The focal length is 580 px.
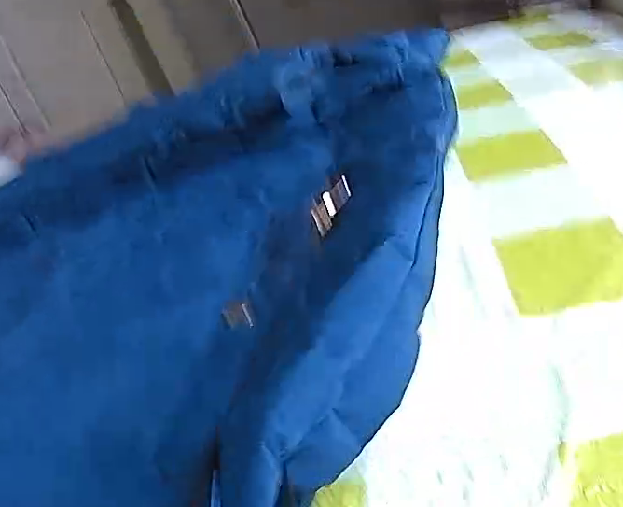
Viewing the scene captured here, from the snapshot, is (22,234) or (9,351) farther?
(22,234)

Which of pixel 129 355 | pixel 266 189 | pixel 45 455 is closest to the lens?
pixel 45 455

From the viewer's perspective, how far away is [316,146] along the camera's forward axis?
34.3 centimetres

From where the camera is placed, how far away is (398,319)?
168 mm

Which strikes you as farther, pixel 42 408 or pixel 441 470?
pixel 42 408

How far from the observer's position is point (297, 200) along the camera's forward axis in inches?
11.41

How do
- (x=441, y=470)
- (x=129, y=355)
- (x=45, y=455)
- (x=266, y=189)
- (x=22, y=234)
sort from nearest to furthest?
(x=441, y=470), (x=45, y=455), (x=129, y=355), (x=266, y=189), (x=22, y=234)

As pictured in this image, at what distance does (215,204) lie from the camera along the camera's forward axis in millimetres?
322

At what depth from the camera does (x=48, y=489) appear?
0.547 feet

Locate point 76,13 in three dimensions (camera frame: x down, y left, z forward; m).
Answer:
(-0.607, 0.544, 1.246)

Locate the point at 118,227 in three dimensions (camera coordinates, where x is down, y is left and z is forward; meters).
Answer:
(-0.018, 0.119, 0.346)

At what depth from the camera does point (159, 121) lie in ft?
1.317

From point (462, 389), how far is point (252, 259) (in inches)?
4.71

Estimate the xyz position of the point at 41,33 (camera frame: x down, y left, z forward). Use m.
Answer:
(-0.580, 0.648, 1.271)

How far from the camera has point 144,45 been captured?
4.216 ft

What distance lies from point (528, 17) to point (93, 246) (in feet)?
1.691

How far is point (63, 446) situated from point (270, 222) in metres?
0.143

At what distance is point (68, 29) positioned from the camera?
49.87 inches

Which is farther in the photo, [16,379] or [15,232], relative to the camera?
[15,232]

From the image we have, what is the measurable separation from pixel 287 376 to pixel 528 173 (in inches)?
7.59

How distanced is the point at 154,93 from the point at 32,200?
40.12 inches

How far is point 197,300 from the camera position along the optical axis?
240 mm

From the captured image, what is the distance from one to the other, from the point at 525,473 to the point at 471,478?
0.015 m
